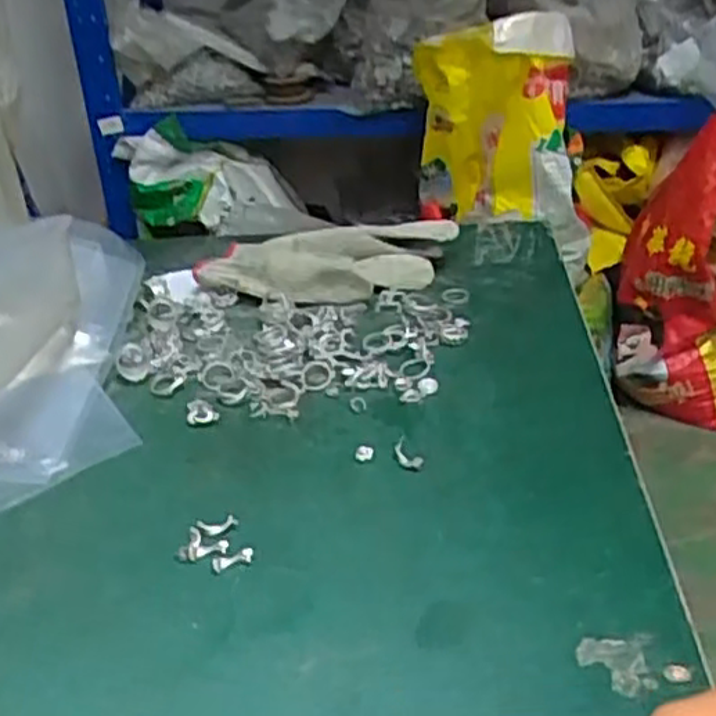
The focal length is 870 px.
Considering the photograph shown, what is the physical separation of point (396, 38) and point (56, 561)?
153.1cm

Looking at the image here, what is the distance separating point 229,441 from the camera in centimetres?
52.1

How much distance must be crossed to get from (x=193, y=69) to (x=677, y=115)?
100.2 cm

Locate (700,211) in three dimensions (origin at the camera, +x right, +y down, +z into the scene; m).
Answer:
(0.605, -0.259, 1.542)

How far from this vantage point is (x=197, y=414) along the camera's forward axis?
1.767ft

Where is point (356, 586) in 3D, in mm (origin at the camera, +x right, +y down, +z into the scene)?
(-1, 111, 417)

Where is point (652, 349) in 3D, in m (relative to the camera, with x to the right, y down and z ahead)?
(0.590, -0.016, 1.736)

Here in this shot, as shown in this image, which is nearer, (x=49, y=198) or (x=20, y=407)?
(x=20, y=407)

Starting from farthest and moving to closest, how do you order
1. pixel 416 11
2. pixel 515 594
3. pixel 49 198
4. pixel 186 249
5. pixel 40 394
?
pixel 49 198 > pixel 416 11 > pixel 186 249 > pixel 40 394 > pixel 515 594

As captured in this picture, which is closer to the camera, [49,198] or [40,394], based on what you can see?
[40,394]

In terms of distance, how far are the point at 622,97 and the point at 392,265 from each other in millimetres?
1276

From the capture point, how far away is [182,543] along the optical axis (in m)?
0.443

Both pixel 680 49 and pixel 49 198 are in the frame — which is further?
pixel 49 198

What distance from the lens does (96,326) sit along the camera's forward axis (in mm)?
587

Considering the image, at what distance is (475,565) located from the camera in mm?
423

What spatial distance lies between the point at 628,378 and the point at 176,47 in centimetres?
110.6

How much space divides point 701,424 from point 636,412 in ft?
0.422

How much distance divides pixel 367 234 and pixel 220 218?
113.3 centimetres

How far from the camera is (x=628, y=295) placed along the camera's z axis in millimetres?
1795

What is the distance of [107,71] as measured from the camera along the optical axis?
5.642 ft

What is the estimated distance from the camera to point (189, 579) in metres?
0.425

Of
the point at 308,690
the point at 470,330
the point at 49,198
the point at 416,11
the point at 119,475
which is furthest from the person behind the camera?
the point at 49,198

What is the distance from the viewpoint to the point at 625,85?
5.791 ft
